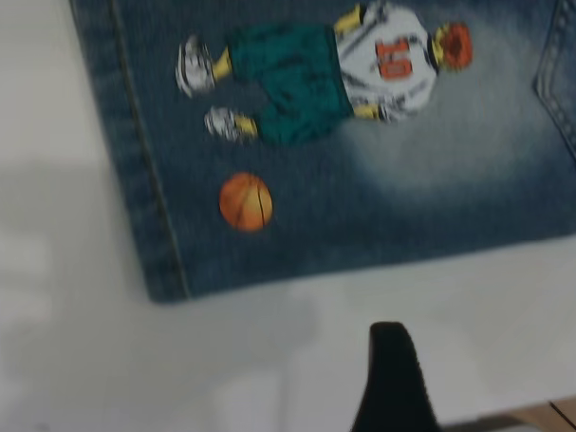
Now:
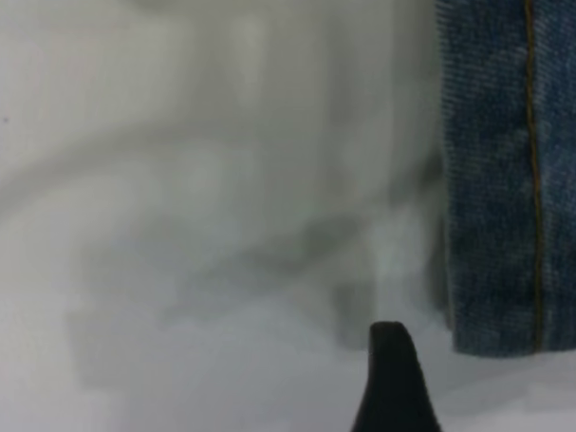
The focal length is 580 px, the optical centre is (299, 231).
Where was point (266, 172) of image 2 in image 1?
[77, 242]
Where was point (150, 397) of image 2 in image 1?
[5, 375]
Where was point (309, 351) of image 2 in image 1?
[102, 341]
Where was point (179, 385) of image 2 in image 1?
[24, 366]
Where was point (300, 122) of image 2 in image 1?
[94, 218]
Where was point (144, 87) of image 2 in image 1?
[15, 202]
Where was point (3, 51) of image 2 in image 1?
out of view
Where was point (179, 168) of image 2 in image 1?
[31, 240]
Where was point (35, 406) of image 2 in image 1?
out of view
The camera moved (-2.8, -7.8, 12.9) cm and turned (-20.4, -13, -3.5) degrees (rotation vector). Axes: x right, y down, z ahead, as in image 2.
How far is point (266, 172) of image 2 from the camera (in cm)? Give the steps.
Match in image 1: (77, 242)
Lens distortion: small
Corrected for the turn = (77, 242) rotated by (20.4, 13, 3.5) degrees = (217, 23)
Disparity in y = 23 − 172 = -149 px
Pixels from centre = 23 − 231 = -208 px
Depth = (focal length × move down − pixels from centre × move ahead) / disparity = (580 × (-7.8) − (-208) × 12.9) / (-149) = (-4524 − (-2683.2)) / (-149) = -1840.8 / (-149) = 12.4 cm
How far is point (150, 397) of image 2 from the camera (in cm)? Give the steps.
Match in image 1: (5, 375)
Lens distortion: small
Corrected for the turn = (5, 375) rotated by (20.4, 13, 3.5) degrees = (159, 149)
Disparity in y = 149 − 397 = -248 px
Pixels from centre = 149 − 231 = -82 px
Depth = (focal length × move down − pixels from centre × move ahead) / disparity = (580 × (-7.8) − (-82) × 12.9) / (-248) = (-4524 − (-1057.8)) / (-248) = -3466.2 / (-248) = 14.0 cm
